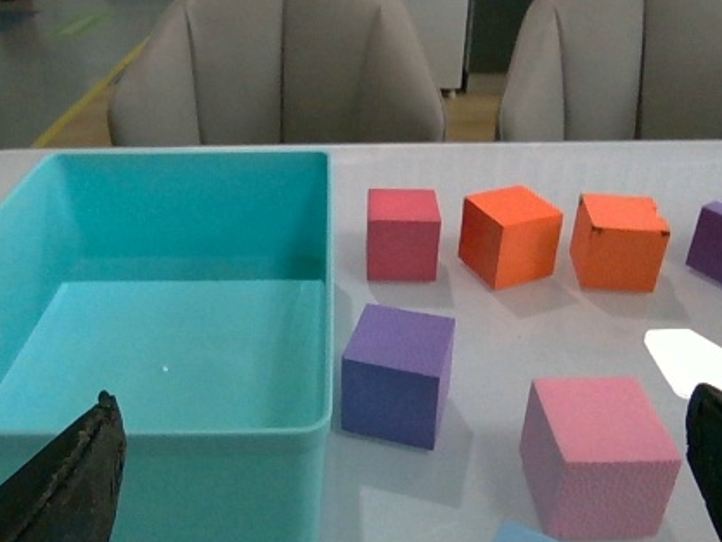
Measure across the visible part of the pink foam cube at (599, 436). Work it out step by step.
Real span ≈ 8.4 cm
Edge pixels: (599, 378), (599, 539)
Apparent span = 539 - 378 = 161 px
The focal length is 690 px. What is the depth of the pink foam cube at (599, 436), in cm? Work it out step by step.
Depth = focal length × real span / apparent span = 690 × 8.4 / 161 = 36.0 cm
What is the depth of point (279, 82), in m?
1.014
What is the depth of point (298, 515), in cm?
33.2
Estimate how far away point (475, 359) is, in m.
0.500
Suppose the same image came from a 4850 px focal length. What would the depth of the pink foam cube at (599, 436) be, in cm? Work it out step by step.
Depth = focal length × real span / apparent span = 4850 × 8.4 / 161 = 253.0 cm
